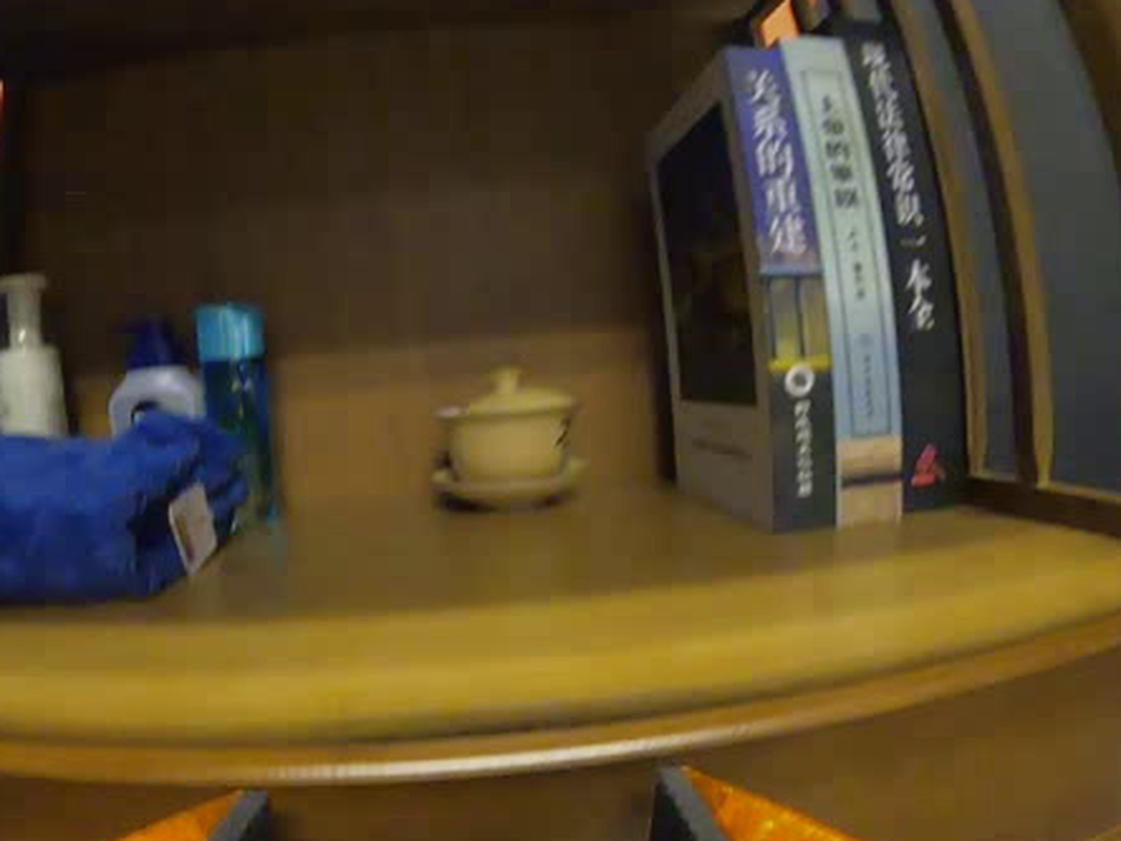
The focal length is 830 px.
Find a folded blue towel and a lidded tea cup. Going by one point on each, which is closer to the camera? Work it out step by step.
Folded blue towel: at (26, 513), depth ≈ 28.9 cm
Lidded tea cup: at (506, 435), depth ≈ 44.7 cm
Depths: 28.9 < 44.7
Closer to the camera: folded blue towel
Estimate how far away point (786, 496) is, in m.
0.33
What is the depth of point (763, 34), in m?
0.49
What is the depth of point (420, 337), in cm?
53.8
